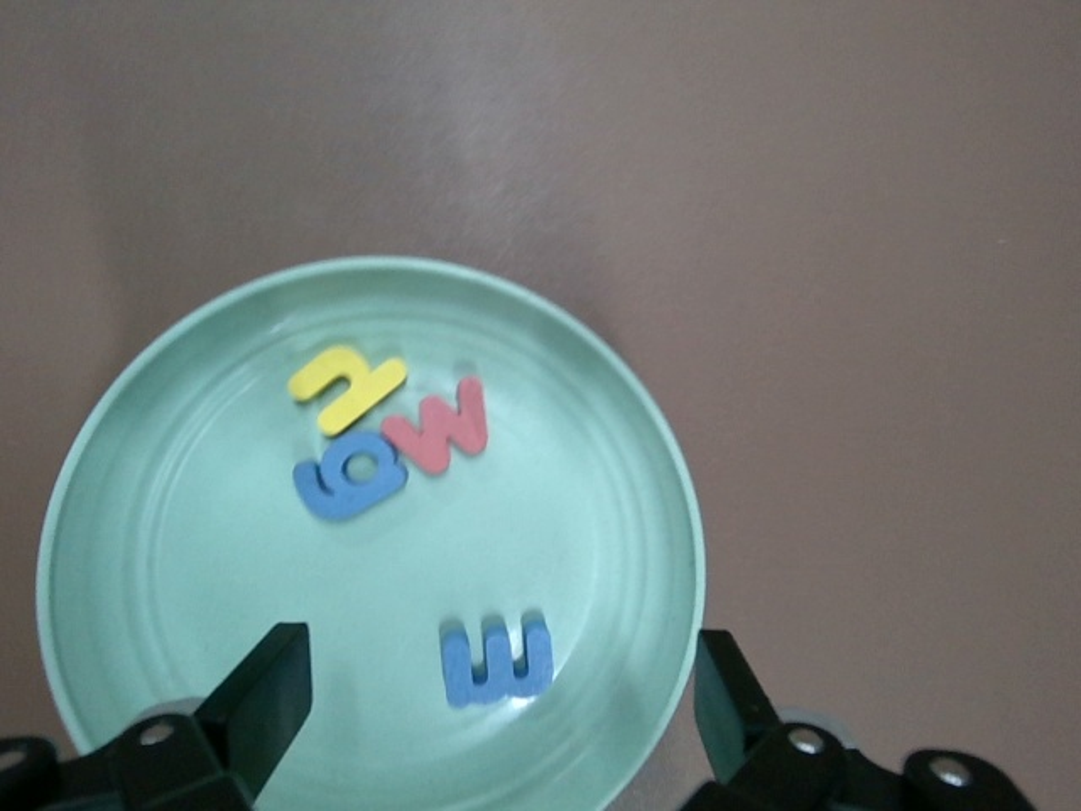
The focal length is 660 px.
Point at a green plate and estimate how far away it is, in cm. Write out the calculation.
Pixel: (134, 507)
Endpoints: (43, 534), (701, 534)
Size in pixels = 701 - 43 = 658 px
Physical size ≈ 19.6 cm
Depth = focal length * physical size / size in pixels = 660 * 19.6 / 658 = 19.7 cm
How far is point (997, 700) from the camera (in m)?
0.257
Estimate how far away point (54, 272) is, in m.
0.209
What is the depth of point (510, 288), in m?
0.201
